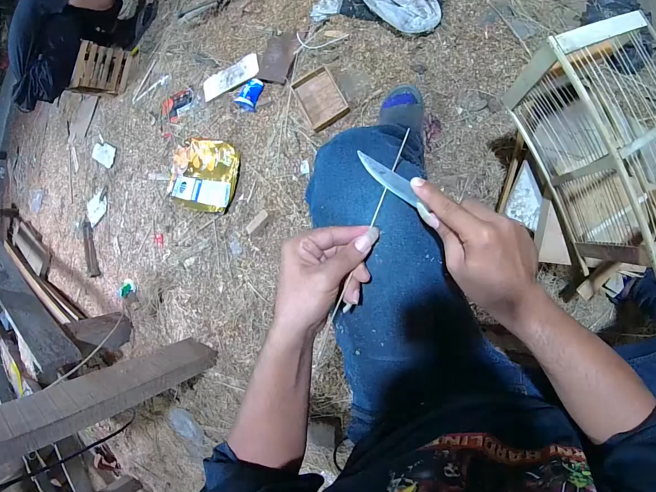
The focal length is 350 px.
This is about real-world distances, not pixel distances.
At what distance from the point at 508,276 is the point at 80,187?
177.8cm

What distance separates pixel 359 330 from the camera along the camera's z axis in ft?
1.297

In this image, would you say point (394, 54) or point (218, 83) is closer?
point (394, 54)

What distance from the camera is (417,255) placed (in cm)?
36.4

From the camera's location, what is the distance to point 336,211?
14.18 inches

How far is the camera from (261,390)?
13.81 inches

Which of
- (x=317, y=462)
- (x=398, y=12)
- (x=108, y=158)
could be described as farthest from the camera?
(x=108, y=158)

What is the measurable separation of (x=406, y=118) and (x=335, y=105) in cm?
20.6

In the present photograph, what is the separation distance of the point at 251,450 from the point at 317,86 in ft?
2.832

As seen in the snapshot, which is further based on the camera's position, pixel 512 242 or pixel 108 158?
pixel 108 158

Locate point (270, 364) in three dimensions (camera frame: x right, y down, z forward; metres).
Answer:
(-0.063, 0.123, 0.345)

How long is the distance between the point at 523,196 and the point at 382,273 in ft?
1.218

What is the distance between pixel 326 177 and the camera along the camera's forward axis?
367mm

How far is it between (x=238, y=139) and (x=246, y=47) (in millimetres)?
306

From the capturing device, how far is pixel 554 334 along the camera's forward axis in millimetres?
265

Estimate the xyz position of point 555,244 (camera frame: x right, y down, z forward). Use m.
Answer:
(0.407, -0.001, 0.523)

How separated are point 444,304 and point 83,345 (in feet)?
3.633

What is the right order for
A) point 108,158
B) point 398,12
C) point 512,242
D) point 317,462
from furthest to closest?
point 108,158 → point 317,462 → point 398,12 → point 512,242

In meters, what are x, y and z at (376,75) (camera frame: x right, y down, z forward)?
(0.117, -0.454, 0.832)

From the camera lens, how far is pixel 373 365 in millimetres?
411

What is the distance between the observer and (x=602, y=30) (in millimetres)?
263

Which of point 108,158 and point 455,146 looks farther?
point 108,158

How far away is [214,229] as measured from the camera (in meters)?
1.036
